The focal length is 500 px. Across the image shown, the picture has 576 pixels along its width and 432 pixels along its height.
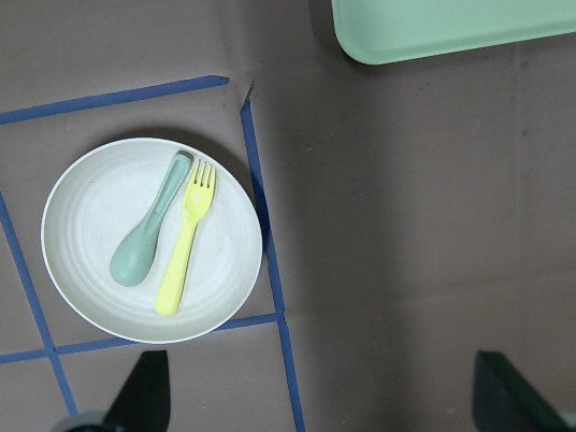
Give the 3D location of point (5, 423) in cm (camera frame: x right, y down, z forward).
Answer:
(-30.6, 22.6, 53.5)

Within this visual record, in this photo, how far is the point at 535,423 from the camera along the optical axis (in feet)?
0.373

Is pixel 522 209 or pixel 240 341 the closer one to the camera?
pixel 522 209

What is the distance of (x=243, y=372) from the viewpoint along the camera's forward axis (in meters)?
0.527

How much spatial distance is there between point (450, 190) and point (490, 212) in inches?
1.79

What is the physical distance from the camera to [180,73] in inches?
16.59

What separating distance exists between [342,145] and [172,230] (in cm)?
17.8

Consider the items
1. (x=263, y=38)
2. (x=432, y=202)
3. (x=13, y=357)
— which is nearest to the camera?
(x=263, y=38)

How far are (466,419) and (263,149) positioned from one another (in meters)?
0.375

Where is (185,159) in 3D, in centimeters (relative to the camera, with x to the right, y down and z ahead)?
(-9.2, -5.0, 43.9)

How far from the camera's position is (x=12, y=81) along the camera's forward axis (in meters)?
0.416

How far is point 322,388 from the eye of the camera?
1.762ft

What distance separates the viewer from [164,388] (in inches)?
5.64

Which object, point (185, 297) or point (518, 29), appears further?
point (185, 297)

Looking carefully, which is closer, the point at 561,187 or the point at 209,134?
the point at 209,134

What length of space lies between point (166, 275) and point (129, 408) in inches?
14.54

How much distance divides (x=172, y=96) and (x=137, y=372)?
335mm

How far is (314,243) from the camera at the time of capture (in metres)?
0.481

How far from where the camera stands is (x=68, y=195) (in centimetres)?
45.3

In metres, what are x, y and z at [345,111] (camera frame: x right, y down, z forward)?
(0.051, -0.093, 0.439)

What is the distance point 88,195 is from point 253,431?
0.311m

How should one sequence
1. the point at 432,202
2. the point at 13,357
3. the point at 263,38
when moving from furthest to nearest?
the point at 13,357 → the point at 432,202 → the point at 263,38

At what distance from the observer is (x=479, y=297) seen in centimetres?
50.8
